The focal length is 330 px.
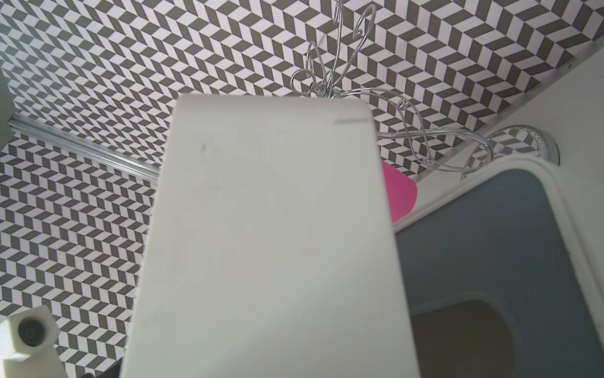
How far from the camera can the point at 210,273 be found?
0.241 ft

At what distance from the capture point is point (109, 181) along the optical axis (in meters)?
0.80

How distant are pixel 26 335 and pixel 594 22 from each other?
0.72 m

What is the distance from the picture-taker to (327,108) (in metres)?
0.10

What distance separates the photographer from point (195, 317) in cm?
6.9

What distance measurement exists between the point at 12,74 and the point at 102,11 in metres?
0.34

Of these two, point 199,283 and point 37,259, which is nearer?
point 199,283

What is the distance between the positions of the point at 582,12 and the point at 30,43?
910 millimetres

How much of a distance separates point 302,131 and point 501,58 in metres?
0.57

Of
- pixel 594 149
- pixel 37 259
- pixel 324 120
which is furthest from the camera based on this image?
pixel 37 259

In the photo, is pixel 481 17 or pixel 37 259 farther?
pixel 37 259

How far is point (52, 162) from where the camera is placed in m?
0.75

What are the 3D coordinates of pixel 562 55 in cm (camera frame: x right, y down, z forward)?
(36.7, -18.0, 52.8)

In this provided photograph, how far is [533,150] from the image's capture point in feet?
1.61

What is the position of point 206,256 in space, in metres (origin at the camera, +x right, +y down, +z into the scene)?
(-0.022, 0.015, 0.075)

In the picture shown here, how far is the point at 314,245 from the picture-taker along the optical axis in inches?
3.15

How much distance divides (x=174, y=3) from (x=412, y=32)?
0.38 m

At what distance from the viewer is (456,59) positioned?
55.6cm

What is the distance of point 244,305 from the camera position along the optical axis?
7.2 cm

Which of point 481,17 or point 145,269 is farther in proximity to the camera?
point 481,17

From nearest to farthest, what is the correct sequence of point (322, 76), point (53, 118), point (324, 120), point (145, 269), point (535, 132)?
point (145, 269), point (324, 120), point (535, 132), point (322, 76), point (53, 118)

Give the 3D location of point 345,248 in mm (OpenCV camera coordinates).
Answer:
(10, 13, 81)

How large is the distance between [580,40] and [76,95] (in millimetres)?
911
